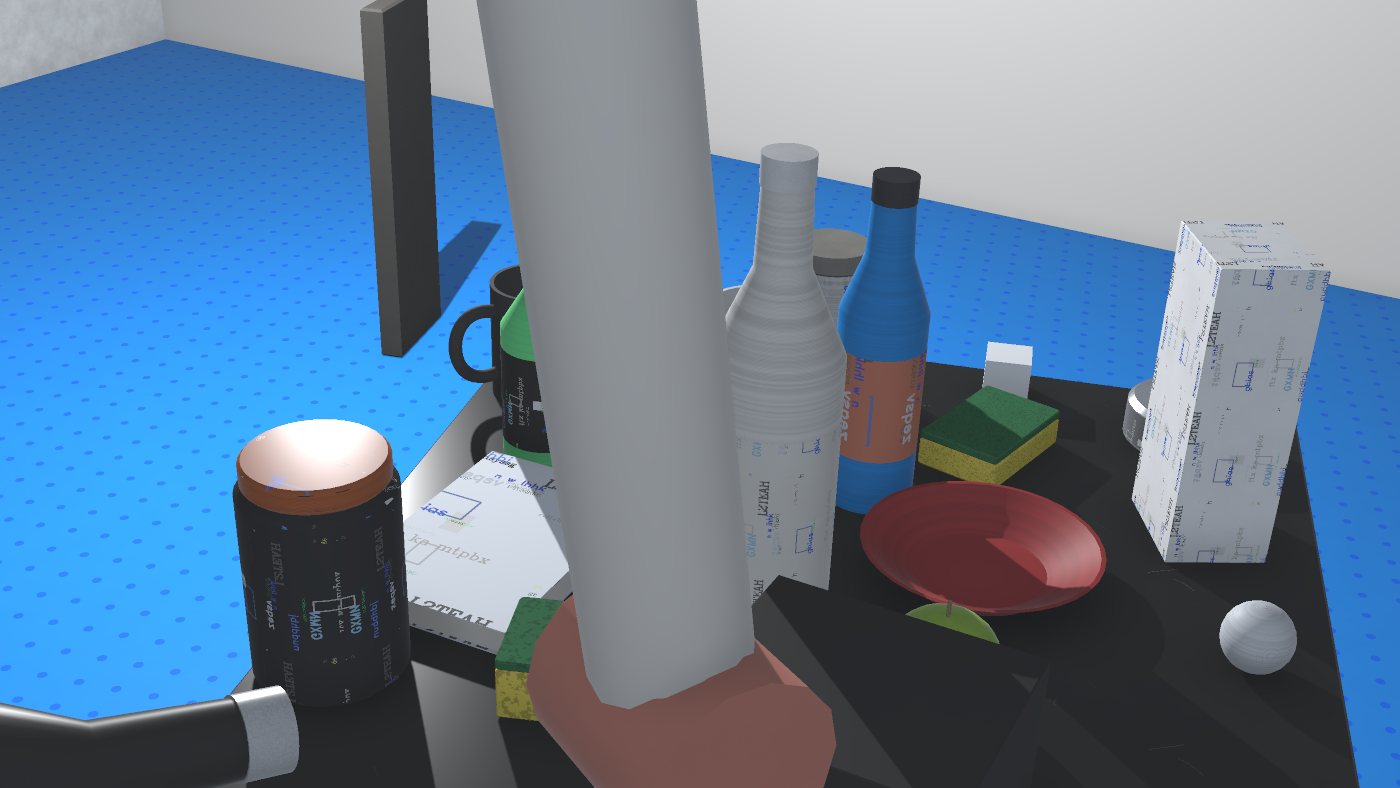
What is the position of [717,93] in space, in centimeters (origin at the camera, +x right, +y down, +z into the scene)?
(4.2, -71.5, 388.8)

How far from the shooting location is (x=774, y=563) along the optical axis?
2.990ft

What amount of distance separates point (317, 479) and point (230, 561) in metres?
1.557

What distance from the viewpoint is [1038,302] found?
3228 millimetres

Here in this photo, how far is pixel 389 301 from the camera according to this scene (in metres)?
2.869

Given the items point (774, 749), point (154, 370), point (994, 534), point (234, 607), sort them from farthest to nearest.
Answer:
point (154, 370) → point (234, 607) → point (994, 534) → point (774, 749)

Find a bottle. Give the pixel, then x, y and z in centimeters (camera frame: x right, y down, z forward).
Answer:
[883, 349], at (11.8, -2.9, 104.7)

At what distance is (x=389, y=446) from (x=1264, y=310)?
1.712 feet

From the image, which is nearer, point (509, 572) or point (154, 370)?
point (509, 572)

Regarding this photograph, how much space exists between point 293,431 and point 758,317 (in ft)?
0.862

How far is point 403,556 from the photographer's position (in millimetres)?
903

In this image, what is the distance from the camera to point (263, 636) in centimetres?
88.6

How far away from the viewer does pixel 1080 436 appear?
121.3cm

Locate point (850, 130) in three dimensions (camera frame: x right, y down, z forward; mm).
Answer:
(346, -605, 3755)

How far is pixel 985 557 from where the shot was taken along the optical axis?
105.3 cm

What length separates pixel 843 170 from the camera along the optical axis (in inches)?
149.77

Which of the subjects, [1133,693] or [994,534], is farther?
[994,534]

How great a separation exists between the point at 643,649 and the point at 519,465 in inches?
20.50

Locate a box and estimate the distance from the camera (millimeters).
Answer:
[1227,389], 1005 millimeters
